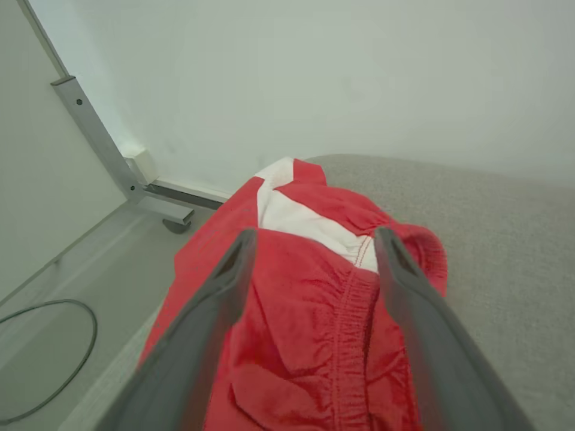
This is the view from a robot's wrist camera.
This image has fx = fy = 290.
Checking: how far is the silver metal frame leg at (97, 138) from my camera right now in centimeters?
approximately 65.9 cm
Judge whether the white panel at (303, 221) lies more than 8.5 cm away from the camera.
yes
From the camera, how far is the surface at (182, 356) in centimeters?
approximately 6.3 cm
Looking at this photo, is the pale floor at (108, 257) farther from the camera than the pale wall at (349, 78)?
yes
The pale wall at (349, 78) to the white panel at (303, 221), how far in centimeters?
approximately 32.3 cm
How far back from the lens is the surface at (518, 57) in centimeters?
approximately 32.3 cm
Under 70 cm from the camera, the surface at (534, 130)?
yes
